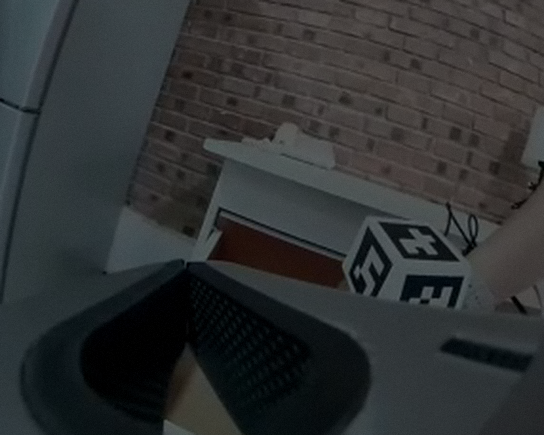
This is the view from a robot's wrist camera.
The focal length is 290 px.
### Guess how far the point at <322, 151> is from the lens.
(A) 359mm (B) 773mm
(B)

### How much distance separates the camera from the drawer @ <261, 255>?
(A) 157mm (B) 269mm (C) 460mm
(C)

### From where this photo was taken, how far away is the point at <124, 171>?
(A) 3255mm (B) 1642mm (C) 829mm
(C)

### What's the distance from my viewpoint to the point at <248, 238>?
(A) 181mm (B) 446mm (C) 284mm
(B)

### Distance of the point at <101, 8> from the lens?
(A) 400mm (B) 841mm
(A)

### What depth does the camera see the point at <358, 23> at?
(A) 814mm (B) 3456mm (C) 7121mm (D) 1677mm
(A)

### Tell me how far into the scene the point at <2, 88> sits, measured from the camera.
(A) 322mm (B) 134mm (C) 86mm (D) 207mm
(A)

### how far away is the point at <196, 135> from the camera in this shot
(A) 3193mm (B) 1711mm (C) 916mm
(C)

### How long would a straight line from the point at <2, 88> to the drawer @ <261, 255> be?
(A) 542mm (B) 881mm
(A)

